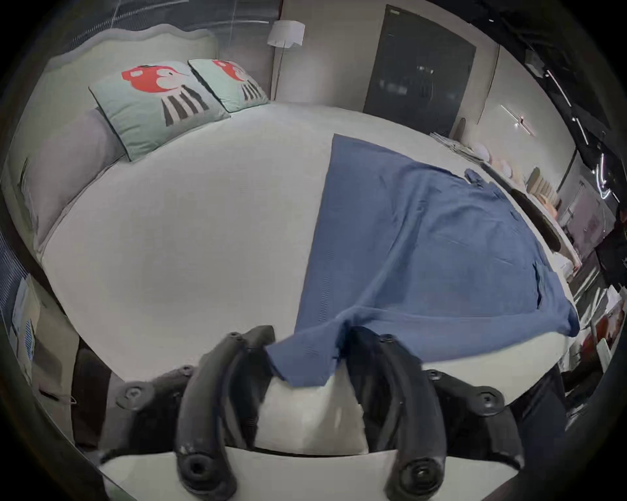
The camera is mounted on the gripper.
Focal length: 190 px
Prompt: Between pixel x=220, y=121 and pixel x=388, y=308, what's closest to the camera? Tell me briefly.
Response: Pixel x=388, y=308 sits closer.

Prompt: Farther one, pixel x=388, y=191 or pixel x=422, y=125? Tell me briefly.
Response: Probably pixel x=422, y=125.

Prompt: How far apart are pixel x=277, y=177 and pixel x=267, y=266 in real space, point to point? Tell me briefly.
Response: approx 5.7 inches

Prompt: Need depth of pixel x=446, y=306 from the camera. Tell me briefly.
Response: It's about 6.3 inches away.

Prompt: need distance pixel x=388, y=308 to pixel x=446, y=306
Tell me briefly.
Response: The distance is about 3.0 inches.

